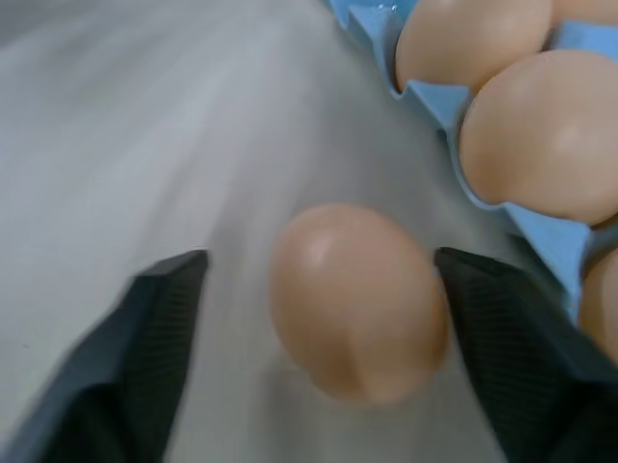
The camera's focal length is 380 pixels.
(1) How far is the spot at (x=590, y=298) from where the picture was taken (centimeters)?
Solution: about 8.0 cm
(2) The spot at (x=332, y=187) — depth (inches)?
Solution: about 5.6 in
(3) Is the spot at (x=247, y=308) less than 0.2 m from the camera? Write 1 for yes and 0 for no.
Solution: 1
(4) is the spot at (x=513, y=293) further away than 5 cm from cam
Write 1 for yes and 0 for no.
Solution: 1
